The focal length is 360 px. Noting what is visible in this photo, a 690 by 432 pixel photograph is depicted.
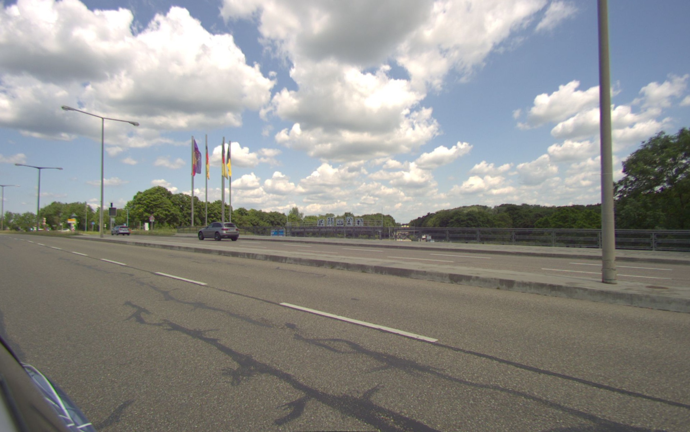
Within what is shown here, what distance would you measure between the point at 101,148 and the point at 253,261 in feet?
85.5

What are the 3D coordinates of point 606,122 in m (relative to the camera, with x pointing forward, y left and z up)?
(6.55, -4.87, 1.64)

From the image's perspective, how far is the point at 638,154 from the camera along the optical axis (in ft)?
70.8

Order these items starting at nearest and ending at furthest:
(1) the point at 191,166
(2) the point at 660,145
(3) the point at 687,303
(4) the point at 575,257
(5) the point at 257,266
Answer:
1. (3) the point at 687,303
2. (5) the point at 257,266
3. (4) the point at 575,257
4. (2) the point at 660,145
5. (1) the point at 191,166

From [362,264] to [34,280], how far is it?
875 centimetres

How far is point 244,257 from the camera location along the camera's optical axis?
13.6 meters

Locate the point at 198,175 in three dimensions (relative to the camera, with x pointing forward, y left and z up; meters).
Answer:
(74.65, 29.34, 7.94)

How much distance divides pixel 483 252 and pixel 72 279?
58.7ft

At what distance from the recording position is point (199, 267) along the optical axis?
455 inches

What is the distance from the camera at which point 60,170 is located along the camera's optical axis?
56617mm

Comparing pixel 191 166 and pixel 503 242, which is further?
pixel 191 166

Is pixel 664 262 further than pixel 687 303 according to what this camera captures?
Yes

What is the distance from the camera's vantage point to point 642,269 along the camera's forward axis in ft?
37.7

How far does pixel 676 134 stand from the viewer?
63.2 feet

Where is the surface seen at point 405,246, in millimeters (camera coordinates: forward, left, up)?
(23568, -4323, -2006)

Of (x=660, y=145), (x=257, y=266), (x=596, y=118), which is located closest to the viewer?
(x=596, y=118)

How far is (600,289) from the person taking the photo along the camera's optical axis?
6063 mm

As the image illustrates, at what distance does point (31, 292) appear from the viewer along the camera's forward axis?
25.7 feet

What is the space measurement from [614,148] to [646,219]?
17398 mm

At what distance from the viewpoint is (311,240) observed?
32297mm

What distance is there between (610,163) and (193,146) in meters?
78.3

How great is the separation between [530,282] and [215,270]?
27.3 feet
